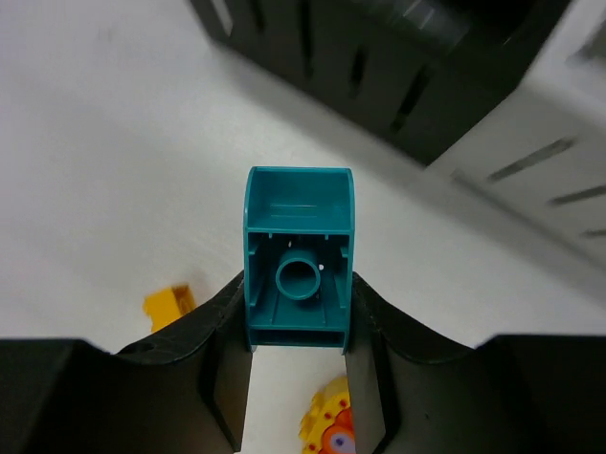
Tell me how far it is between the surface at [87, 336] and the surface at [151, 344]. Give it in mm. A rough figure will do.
About 232 mm apart.
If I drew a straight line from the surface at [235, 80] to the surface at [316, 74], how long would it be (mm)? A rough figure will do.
Just about 78 mm.
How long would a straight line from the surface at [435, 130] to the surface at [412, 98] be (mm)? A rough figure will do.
That's roughly 27 mm.
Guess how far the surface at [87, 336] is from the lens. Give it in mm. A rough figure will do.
It's 266 mm away.
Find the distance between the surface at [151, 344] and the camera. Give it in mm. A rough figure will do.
About 77 mm.
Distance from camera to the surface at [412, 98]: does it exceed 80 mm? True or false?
True.
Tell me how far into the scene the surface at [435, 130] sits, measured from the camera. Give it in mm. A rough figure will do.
It's 204 mm away.
